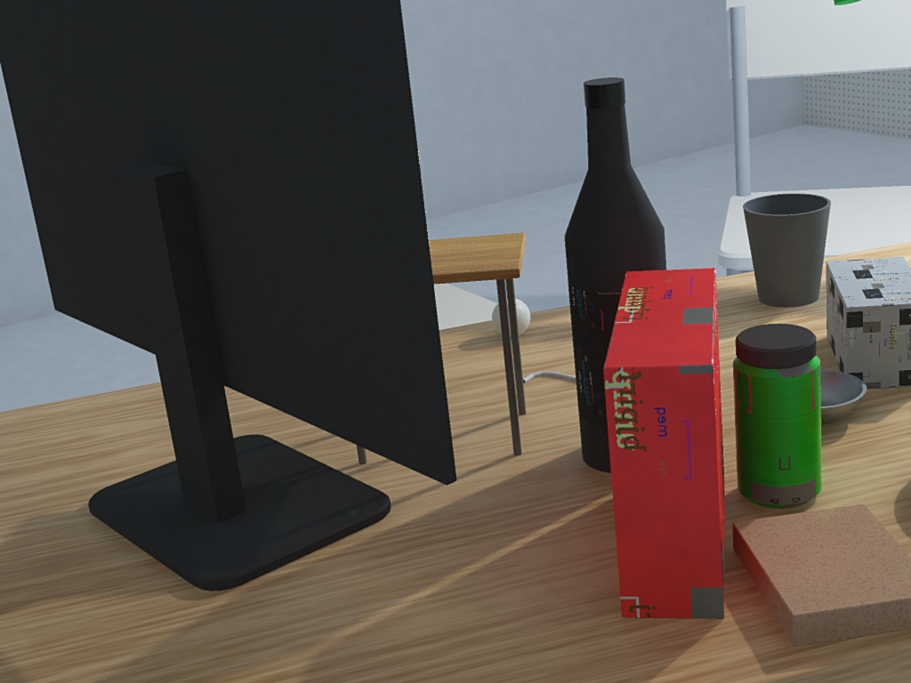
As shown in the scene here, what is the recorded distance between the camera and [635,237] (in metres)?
0.97

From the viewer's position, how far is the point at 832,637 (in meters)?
0.79

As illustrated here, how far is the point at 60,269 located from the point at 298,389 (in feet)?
1.28

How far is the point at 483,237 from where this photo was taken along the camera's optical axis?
1118 millimetres

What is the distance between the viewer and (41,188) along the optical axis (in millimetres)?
1161

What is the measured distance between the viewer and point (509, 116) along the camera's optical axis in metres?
4.58

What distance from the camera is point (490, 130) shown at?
179.16 inches

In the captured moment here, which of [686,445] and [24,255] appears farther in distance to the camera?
[24,255]

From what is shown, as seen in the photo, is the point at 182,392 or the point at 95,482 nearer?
the point at 182,392

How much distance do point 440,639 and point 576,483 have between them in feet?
0.75

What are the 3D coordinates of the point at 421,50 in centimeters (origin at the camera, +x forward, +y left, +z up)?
(433.9, 11.3, 95.9)

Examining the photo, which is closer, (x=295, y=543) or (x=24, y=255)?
(x=295, y=543)

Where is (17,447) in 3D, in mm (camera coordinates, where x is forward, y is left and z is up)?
(1219, 405, -98)

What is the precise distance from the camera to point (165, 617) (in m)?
0.90

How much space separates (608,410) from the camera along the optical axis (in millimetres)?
791

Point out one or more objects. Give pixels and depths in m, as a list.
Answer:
- monitor (239, 252): 0.906 m

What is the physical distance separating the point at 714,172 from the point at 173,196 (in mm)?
3965

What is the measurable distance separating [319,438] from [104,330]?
0.686 feet
